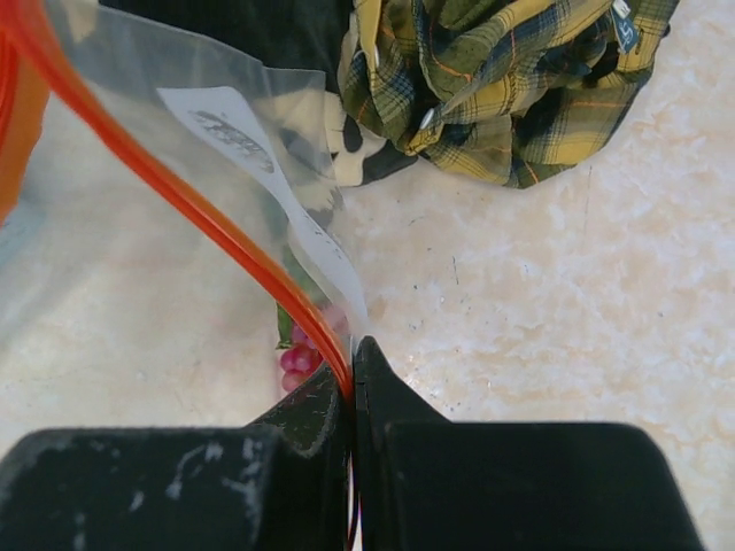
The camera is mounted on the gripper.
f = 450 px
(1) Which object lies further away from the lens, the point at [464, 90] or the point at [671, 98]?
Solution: the point at [671, 98]
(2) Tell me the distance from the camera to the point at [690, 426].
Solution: 16.3 in
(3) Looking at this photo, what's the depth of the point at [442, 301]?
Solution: 15.4 in
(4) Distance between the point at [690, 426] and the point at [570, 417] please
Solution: 4.8 in
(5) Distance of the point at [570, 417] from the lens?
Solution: 15.7 in
